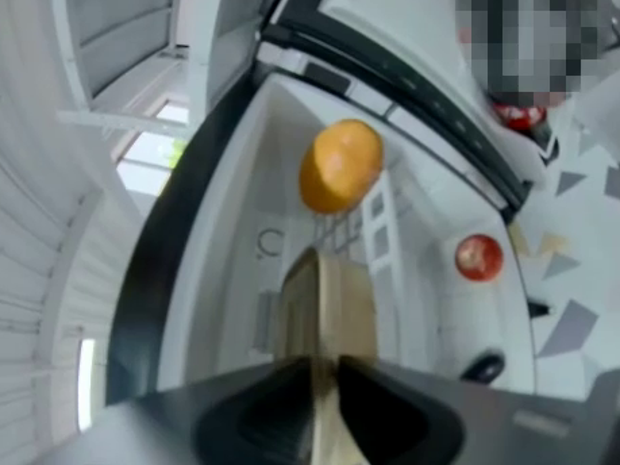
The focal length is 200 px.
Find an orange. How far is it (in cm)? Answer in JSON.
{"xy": [342, 164], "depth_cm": 14.7}
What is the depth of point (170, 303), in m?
0.07
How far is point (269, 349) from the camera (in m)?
0.26
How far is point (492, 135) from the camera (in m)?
0.19
